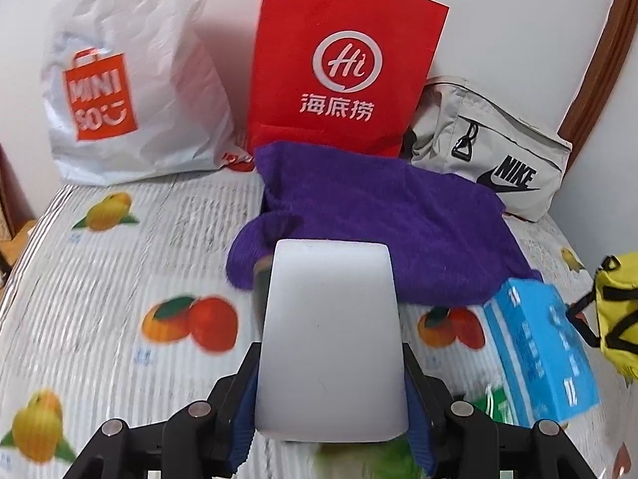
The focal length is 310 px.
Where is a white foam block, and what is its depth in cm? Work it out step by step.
Location: (329, 340)
Endpoints: (262, 341), (401, 341)
Size in the image = 401 - 262 = 139 px
Actual size ≈ 5.1 cm
Depth = focal length × actual size / size in the image = 310 × 5.1 / 139 = 11.4 cm
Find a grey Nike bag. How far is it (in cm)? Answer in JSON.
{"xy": [489, 151], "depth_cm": 40.2}
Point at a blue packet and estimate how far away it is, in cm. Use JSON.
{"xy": [541, 350], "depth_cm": 22.4}
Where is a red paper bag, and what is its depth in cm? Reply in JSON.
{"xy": [344, 71], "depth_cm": 31.8}
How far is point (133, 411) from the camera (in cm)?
17.3
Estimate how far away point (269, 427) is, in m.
0.09
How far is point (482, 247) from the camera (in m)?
0.37
